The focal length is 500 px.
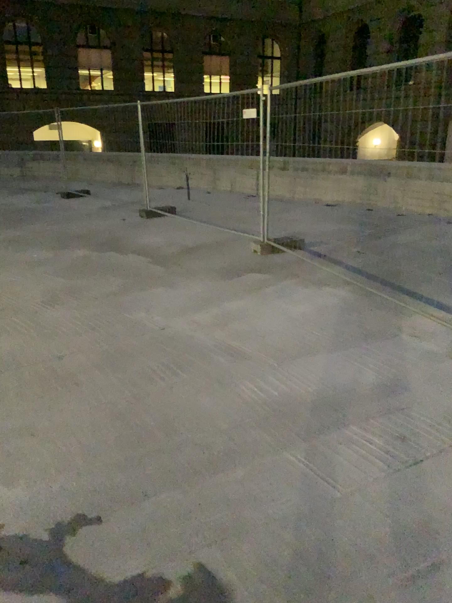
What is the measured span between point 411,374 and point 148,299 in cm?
248

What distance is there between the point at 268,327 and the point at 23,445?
2091 mm

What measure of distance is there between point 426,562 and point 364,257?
10.3 ft

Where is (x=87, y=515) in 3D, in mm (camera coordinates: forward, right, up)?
(2035, -561, -898)

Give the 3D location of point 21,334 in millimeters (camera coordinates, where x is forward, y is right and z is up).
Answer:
(3908, -1592, -309)

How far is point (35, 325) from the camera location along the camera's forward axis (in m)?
4.10

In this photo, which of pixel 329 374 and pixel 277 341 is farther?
pixel 277 341

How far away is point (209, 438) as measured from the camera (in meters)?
2.57

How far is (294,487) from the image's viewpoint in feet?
7.20

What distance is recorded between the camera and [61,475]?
2.28 m

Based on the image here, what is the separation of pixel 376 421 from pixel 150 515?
1.32 meters

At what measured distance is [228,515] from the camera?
2.04 metres

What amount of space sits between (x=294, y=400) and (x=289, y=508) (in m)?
0.91

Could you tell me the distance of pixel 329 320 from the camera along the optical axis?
13.6 feet

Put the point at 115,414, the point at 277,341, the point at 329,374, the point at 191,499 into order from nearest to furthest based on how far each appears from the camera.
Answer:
1. the point at 191,499
2. the point at 115,414
3. the point at 329,374
4. the point at 277,341

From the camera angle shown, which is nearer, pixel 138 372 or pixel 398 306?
pixel 138 372

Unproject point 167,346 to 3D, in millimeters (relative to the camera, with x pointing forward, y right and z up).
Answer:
(3684, -426, -378)

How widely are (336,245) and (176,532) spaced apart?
3508mm

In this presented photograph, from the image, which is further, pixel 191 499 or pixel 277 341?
pixel 277 341

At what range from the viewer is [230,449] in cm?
247

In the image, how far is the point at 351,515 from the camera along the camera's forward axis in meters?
2.03

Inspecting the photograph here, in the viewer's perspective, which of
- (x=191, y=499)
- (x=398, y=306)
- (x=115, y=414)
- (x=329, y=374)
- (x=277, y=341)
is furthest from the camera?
(x=398, y=306)

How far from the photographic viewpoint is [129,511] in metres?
2.06
